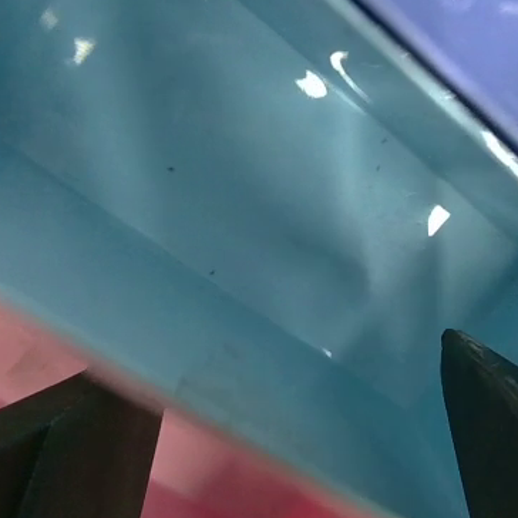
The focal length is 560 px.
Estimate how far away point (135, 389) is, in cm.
10.3
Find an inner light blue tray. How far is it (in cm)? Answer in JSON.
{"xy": [151, 135], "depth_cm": 15.2}
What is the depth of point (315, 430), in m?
0.130
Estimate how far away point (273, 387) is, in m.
0.136
